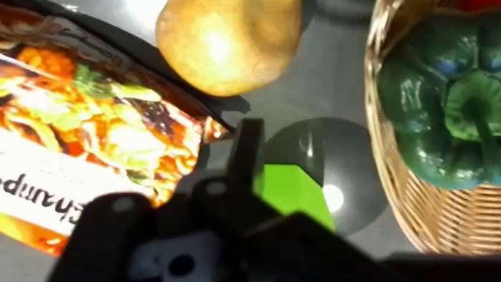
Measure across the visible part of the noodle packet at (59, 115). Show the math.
Physical span ≈ 13.8 cm
Endpoints: (5, 235), (103, 22)
Span in the image = √((103 - 5)² + (235 - 22)²) = 234 px
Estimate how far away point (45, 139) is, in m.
0.282
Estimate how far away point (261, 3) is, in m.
0.239
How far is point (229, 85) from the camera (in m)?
0.251
